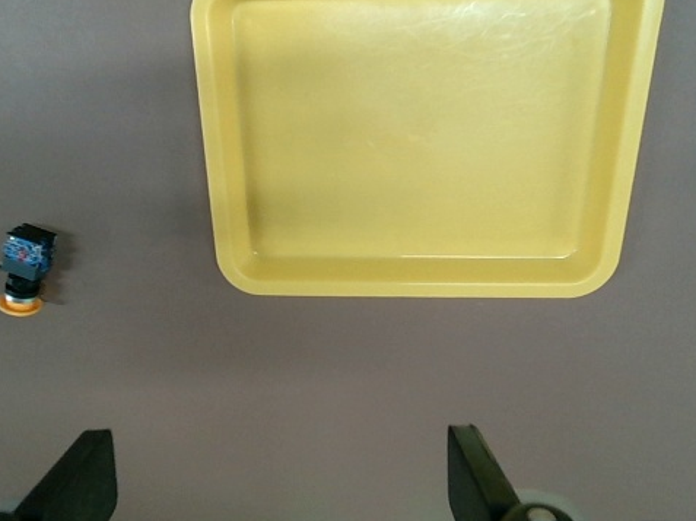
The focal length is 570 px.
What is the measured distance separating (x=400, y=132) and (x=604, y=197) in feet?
0.55

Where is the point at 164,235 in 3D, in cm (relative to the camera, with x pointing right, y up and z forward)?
(-16.7, 2.3, 50.3)

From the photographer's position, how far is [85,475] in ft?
0.43

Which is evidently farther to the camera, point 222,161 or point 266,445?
point 266,445

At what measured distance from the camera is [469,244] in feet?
1.62

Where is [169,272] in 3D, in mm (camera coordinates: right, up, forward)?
(-166, -11, 518)

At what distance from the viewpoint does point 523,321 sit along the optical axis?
1.706 feet

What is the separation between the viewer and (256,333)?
540mm

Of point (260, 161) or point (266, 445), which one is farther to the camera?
point (266, 445)

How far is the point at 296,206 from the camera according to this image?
486mm

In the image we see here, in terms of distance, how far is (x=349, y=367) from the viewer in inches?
21.64

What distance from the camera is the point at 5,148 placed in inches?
18.71

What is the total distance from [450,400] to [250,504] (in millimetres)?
257

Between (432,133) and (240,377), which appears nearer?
(432,133)

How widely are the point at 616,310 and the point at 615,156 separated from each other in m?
0.15

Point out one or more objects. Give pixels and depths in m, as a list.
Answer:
- yellow button (24, 264): 0.490 m
- yellow tray (222, 142): 0.439 m

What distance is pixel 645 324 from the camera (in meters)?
0.52

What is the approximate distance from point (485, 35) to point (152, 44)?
10.21 inches
